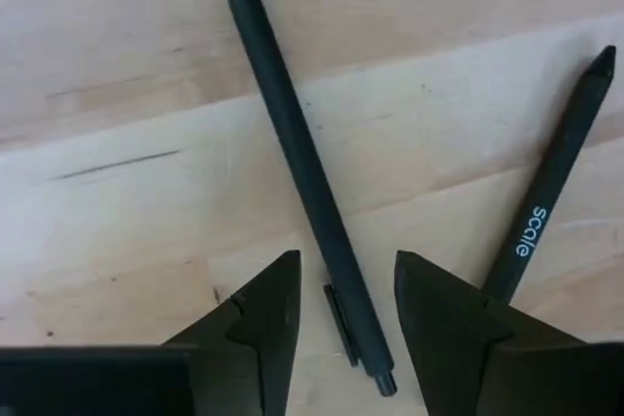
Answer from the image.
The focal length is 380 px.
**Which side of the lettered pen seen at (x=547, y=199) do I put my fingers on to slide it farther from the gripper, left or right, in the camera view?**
left

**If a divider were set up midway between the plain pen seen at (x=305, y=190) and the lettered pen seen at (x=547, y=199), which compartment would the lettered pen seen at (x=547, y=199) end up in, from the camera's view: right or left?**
right

